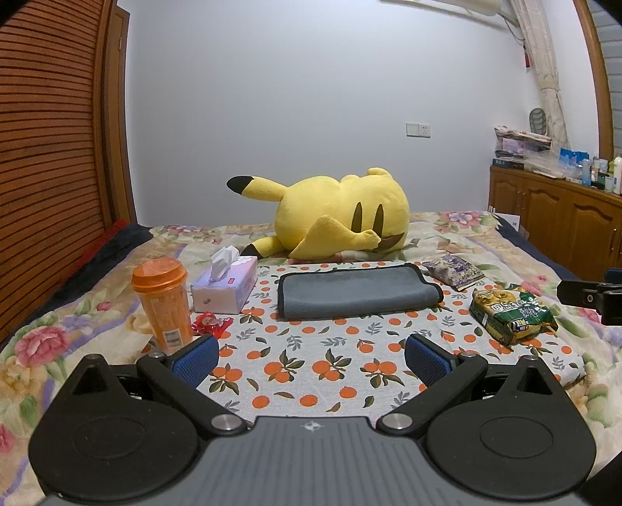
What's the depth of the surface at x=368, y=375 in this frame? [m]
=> Approx. 0.36 m
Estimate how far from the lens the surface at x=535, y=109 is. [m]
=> Approx. 1.45 m
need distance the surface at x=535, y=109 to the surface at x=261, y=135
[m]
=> Approx. 2.05 m
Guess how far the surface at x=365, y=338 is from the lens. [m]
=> Approx. 0.43 m
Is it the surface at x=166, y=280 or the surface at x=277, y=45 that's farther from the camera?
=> The surface at x=277, y=45
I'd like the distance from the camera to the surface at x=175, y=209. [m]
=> Approx. 1.81 m
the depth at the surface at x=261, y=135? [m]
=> Approx. 1.67 m
